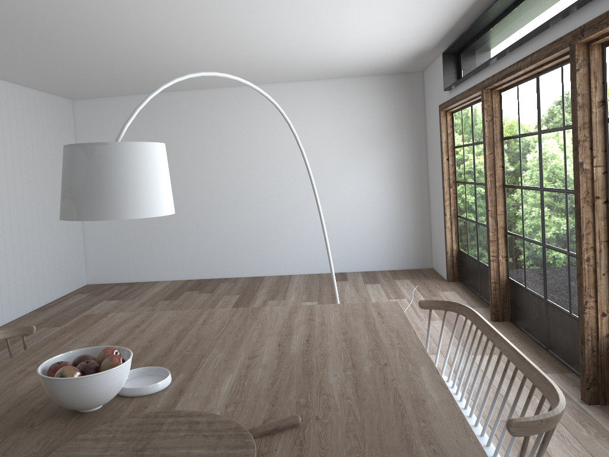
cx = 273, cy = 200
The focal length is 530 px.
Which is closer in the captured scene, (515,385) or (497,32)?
(515,385)

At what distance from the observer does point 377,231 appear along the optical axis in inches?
303

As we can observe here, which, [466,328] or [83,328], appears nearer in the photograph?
[83,328]

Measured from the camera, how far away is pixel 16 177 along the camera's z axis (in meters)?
6.45

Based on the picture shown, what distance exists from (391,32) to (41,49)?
11.1 ft

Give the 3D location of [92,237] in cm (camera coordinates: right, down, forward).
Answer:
(-280, 58, 810)

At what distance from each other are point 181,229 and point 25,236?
221 centimetres

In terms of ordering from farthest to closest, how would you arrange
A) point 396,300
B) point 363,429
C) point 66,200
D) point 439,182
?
point 439,182, point 396,300, point 66,200, point 363,429

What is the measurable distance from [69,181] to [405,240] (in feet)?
20.8

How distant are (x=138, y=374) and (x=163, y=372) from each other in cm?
10

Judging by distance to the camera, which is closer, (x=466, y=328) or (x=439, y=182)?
(x=466, y=328)

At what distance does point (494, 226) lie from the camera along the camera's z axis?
490 centimetres

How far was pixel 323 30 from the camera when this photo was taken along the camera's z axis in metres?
4.99

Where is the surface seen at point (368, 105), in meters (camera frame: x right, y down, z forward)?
(1.36, -1.37, 7.61)

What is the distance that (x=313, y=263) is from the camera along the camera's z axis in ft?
25.6

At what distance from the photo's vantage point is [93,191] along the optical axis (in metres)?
1.93

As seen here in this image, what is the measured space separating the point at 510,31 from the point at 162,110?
504 cm

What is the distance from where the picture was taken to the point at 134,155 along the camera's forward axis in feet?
6.48

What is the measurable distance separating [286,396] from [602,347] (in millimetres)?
2345

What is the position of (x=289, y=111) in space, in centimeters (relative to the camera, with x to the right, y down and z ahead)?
(22, -130, 772)

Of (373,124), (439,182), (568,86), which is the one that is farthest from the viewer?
(373,124)

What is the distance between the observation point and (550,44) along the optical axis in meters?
3.41

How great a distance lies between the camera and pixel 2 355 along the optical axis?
4.90 meters
